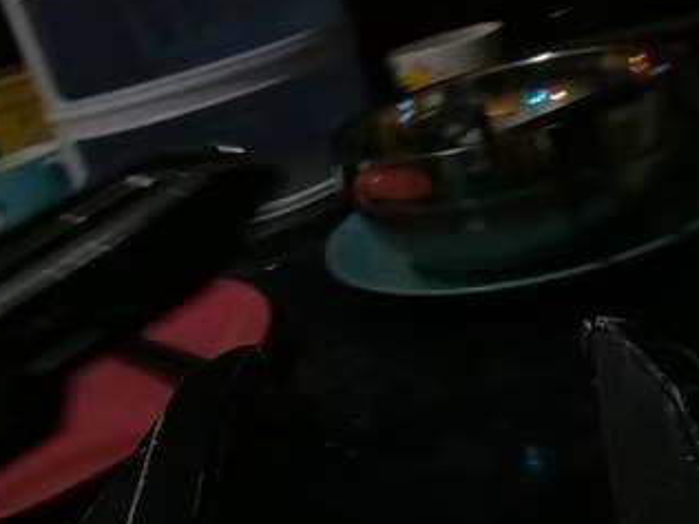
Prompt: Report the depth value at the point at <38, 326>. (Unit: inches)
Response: 7.2 in

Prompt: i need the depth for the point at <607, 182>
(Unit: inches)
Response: 13.7 in

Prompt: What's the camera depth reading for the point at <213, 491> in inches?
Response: 3.1 in

